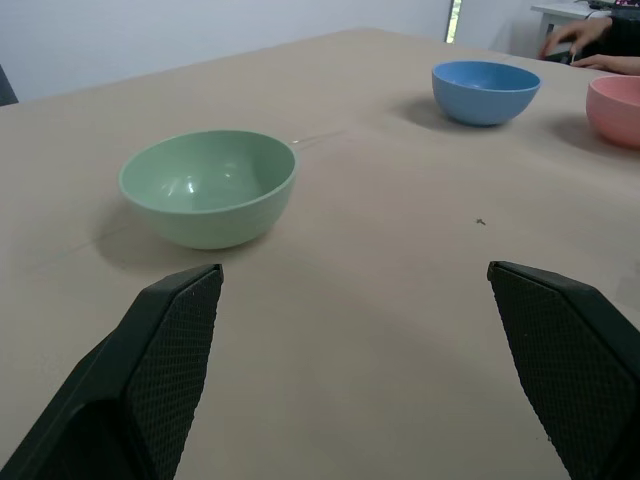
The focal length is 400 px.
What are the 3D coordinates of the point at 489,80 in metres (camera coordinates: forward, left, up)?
(0.516, -0.224, 0.213)

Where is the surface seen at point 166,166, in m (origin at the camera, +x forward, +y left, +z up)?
(0.320, 0.125, 0.061)

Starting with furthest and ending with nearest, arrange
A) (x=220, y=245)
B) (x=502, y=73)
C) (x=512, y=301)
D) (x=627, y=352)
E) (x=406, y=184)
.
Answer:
(x=502, y=73)
(x=406, y=184)
(x=220, y=245)
(x=512, y=301)
(x=627, y=352)

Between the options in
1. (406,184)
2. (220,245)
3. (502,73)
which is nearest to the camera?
(220,245)

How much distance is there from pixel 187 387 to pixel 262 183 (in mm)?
263

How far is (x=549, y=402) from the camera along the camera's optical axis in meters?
0.077

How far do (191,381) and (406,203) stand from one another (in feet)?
0.954

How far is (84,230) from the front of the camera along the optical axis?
1.025 ft

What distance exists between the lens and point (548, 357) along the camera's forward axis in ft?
0.253

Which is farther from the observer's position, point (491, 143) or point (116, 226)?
point (491, 143)

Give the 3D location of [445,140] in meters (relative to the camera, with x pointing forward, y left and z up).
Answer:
(0.444, -0.141, 0.114)

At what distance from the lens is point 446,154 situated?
0.419 metres

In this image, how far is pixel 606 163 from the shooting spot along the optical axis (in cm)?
40.3

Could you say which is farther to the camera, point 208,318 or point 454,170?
point 454,170

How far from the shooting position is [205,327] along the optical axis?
0.090 meters

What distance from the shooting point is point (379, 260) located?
0.939 ft

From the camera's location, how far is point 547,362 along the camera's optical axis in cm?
7.7

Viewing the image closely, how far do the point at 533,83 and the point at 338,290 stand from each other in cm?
38.4

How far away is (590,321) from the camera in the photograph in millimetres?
67

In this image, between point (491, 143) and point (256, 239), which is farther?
point (491, 143)

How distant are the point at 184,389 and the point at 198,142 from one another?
0.290 meters

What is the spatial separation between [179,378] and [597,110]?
522mm
